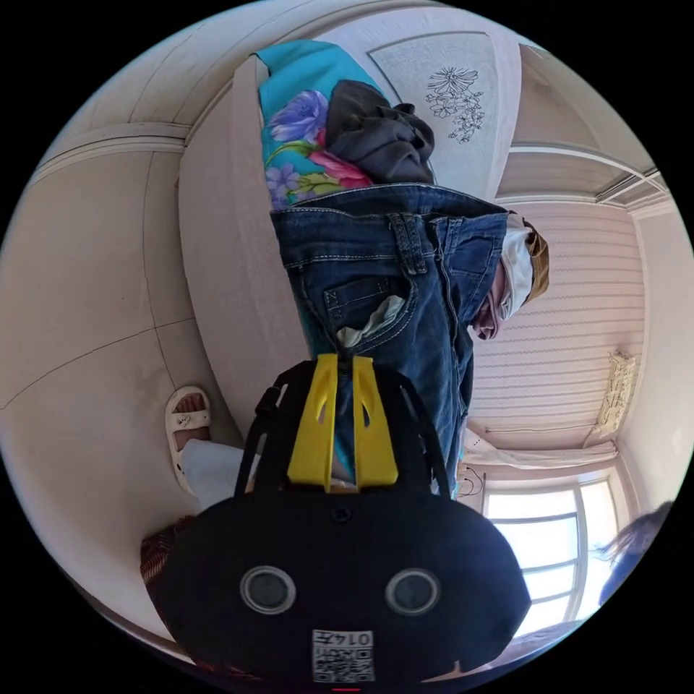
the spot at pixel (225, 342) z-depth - 0.381 meters
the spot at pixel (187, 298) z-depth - 0.527 meters
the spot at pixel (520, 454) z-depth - 1.993 meters
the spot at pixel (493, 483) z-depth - 2.001 meters
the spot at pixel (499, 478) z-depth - 1.989 meters
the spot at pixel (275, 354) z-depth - 0.259 meters
